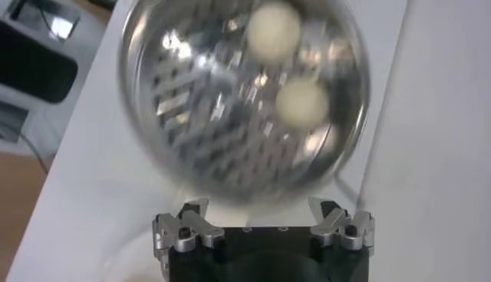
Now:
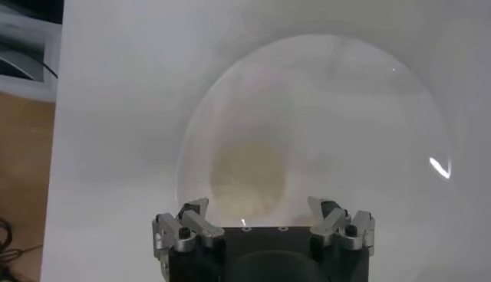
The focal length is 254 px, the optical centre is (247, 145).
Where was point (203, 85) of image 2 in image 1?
[123, 233]
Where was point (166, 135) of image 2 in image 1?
[91, 262]
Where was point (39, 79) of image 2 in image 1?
[13, 141]
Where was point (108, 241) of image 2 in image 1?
out of view
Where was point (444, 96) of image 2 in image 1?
hidden
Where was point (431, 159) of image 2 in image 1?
out of view
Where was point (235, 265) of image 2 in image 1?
on the gripper
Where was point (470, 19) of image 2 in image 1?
[299, 210]
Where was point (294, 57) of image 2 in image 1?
hidden
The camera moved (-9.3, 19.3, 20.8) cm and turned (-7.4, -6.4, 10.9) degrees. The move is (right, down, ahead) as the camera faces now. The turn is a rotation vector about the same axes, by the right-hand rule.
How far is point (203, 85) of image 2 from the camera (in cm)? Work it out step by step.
Same point in image 1: (123, 233)
Lens distortion: small
Without the rotation = (123, 233) rotated by (7.4, 6.4, -10.9) degrees = (174, 212)
Parallax in y = 212 - 85 = 127 px
Pixels from centre = 212 - 145 = 67 px
Depth = (focal length · move down - pixels from centre · move ahead) / parallax = (254 · 19.3 - 67 · 20.8) / 127 = (4902.2 - 1393.6) / 127 = 3508.6 / 127 = 27.6 cm
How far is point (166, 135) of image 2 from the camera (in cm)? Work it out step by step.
Same point in image 1: (91, 262)
Lens distortion: small
Without the rotation = (91, 262) rotated by (7.4, 6.4, -10.9) degrees = (153, 241)
Parallax in y = 241 - 135 = 106 px
Pixels from centre = 241 - 145 = 96 px
Depth = (focal length · move down - pixels from centre · move ahead) / parallax = (254 · 19.3 - 96 · 20.8) / 106 = (4902.2 - 1996.8) / 106 = 2905.4 / 106 = 27.4 cm
